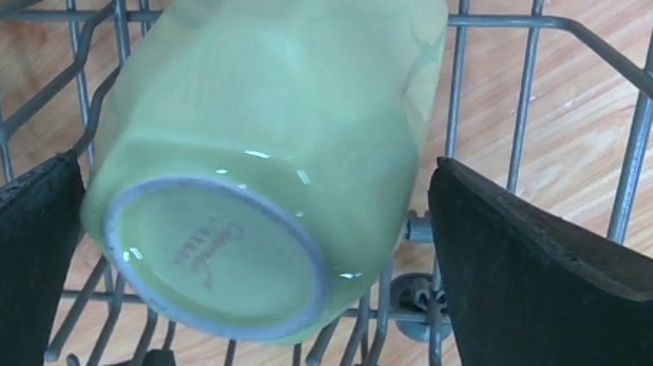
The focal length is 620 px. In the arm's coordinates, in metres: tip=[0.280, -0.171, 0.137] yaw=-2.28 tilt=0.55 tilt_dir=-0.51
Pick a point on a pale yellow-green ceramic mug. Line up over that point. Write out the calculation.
Pale yellow-green ceramic mug: pixel (274, 116)
Going straight down, the gripper lands at: (256, 165)
Gap right in the picture ≈ 0.006 m
Gap up in the picture ≈ 0.025 m
Picture right, in the arm's axes = (cos(yaw), sin(yaw)) = (cos(-2.28), sin(-2.28)) = (-0.651, -0.759)
Picture up, in the arm's axes = (-sin(yaw), cos(yaw)) = (0.759, -0.651)
Move = gap right × picture right + gap up × picture up = 0.006 × (-0.651, -0.759) + 0.025 × (0.759, -0.651) = (0.015, -0.021) m
New position = tip + move = (0.280, -0.171) + (0.015, -0.021) = (0.295, -0.192) m
Length of the move = √(0.015² + (-0.021)²) = 0.026 m
Lined up before the move (within 0.02 m)? 0.026 ≥ 0.02, so no
